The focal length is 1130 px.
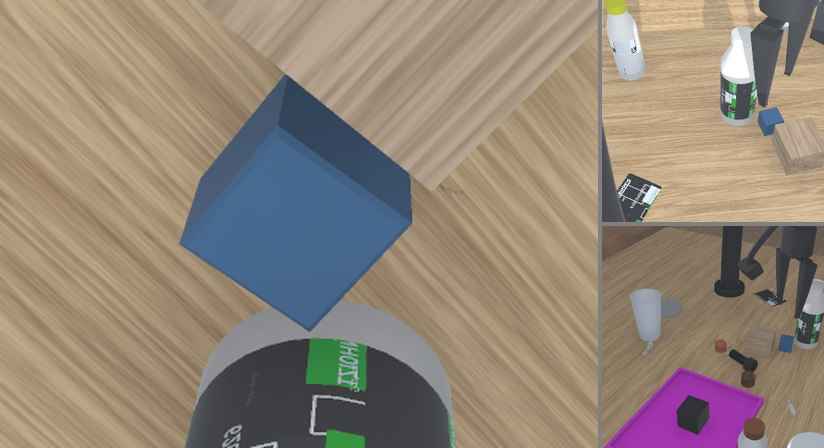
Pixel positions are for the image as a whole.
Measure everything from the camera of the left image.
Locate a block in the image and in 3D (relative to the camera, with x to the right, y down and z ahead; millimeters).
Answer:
[297,206], at (0, -3, 193)

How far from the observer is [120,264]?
23.5 cm

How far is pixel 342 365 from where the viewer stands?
214mm

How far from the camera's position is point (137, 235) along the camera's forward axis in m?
0.231

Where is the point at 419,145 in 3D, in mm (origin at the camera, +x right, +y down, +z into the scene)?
(18, -12, 171)

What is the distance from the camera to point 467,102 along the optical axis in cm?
16.7

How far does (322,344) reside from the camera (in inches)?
8.68

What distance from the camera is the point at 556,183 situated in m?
0.220

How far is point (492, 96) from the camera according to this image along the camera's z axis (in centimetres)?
16.6

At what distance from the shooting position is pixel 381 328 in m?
0.230
